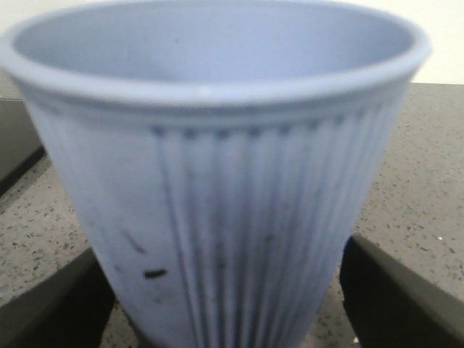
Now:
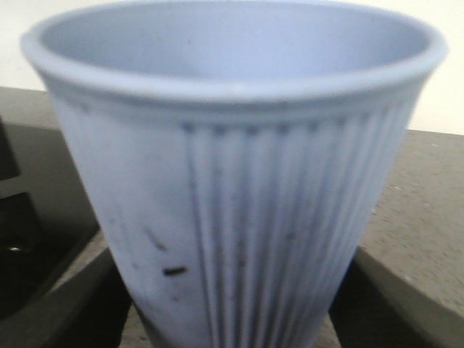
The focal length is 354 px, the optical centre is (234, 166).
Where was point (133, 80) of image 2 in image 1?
moved
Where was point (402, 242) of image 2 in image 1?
hidden
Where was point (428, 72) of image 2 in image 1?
moved
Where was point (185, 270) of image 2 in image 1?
moved
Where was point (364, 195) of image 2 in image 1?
moved
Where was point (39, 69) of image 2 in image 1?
moved
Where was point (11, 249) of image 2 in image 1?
out of view
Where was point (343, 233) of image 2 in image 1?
moved
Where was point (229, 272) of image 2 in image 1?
moved
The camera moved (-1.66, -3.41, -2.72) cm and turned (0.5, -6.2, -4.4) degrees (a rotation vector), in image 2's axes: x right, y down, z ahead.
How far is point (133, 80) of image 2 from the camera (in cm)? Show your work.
Same point in image 1: it moved, so can't triangulate
Depth ≈ 4.4 cm
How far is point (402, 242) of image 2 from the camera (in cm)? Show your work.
Same point in image 1: hidden, so can't triangulate
Depth ≈ 23.7 cm
